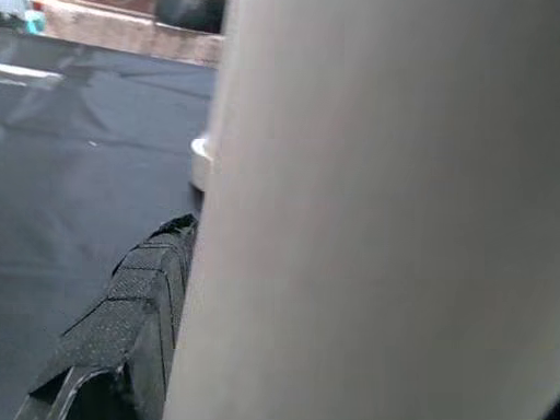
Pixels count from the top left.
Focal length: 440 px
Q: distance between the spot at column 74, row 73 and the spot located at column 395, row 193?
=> About 64.8cm, straight-line.
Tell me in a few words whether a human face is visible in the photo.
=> No, no face is visible.
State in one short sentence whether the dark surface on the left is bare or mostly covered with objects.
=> The dark surface is mostly bare.
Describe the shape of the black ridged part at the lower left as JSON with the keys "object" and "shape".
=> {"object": "black ridged part", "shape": "long, segmented and tapering toward the far end"}
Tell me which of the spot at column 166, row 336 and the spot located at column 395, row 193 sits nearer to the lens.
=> The spot located at column 395, row 193, I think.
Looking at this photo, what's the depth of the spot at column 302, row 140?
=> 5.0cm, roughly.
